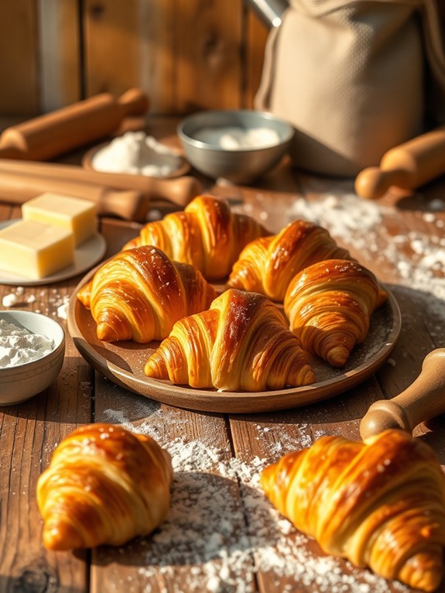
Operator: What's the camera depth reading for the butter block at pixel [63, 214], in centimeters? Return JSON.
Robot: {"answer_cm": 131.6}
Operator: Which sits in front relative to the camera, the round wooden serving plate at pixel [233, 402] or the metal bowl at pixel [230, 152]? Return JSON.
Robot: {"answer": "round wooden serving plate"}
Operator: Who is nearer to the camera, pixel [296, 157] or the croissant at pixel [233, 347]? Return JSON.
Robot: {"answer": "croissant at pixel [233, 347]"}
Operator: I need the actual distance from the round wooden serving plate at pixel [233, 402] to the butter block at pixel [63, 214], not the on-screen one. In centimeters, please. Return JSON.
Robot: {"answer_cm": 35.9}
